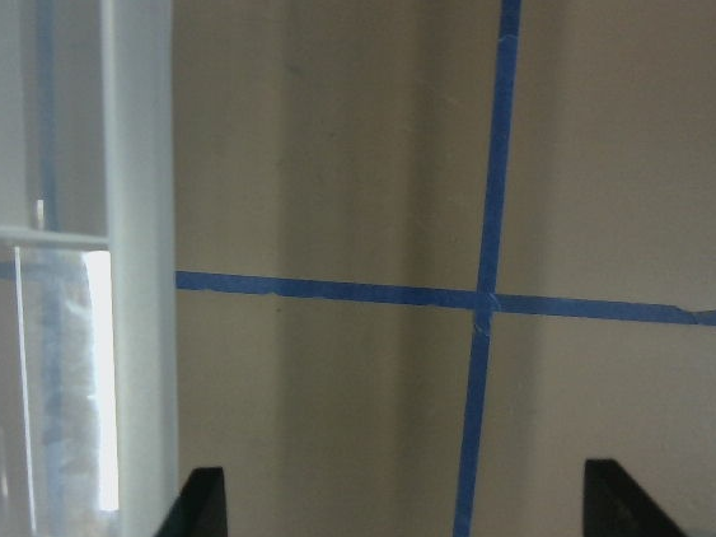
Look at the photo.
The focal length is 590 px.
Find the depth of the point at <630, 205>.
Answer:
about 0.307 meters
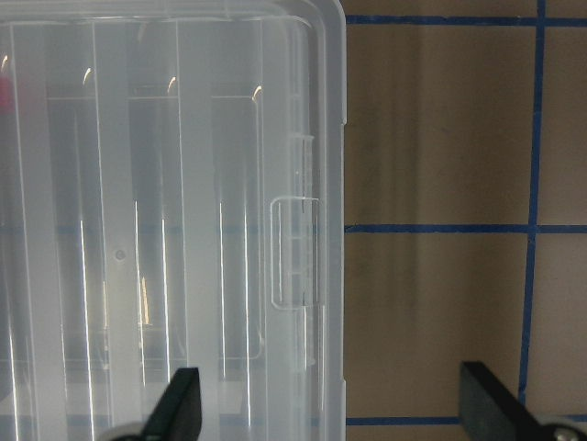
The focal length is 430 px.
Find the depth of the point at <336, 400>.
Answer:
about 0.344 meters
